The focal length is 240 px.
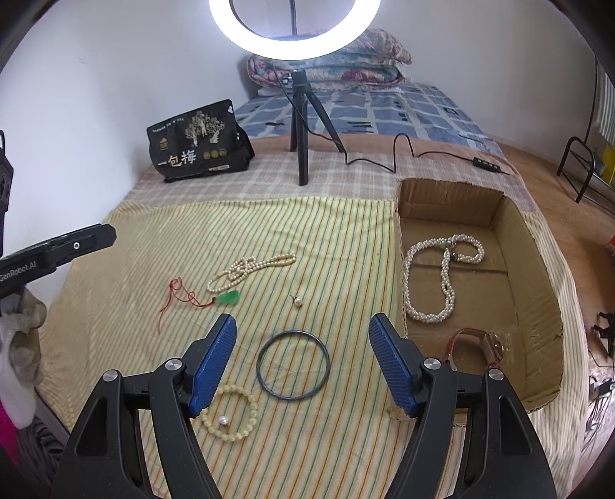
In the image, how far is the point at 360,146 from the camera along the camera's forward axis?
17.78 inches

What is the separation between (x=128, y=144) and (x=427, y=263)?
2.402 ft

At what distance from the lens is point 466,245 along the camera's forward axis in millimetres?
248

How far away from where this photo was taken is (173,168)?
454 millimetres

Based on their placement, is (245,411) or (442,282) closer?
(245,411)

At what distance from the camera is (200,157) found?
17.11 inches

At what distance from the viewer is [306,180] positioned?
396 mm

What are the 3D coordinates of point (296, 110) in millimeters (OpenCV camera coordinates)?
(-10, -241, 342)

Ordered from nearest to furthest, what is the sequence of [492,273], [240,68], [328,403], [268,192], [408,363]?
[408,363] → [328,403] → [492,273] → [268,192] → [240,68]

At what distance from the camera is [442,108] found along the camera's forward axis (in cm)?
70.6

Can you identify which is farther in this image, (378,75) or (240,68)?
(240,68)

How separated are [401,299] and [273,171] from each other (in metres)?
0.349

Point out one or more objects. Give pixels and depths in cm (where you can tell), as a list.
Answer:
- black snack bag (196, 142): 41.9 cm
- cardboard box (538, 292)
- cream bead bracelet (231, 413)
- loose pearl earring (297, 302): 24.5 cm
- striped yellow cloth (346, 238): 29.4 cm
- tripod (300, 127): 35.7 cm

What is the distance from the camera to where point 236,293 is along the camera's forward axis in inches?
10.35

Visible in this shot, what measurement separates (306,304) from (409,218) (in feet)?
0.585

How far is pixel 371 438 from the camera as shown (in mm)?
151

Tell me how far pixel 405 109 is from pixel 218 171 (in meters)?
0.675

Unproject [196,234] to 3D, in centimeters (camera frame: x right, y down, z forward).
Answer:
(-16.4, -3.2, 34.1)
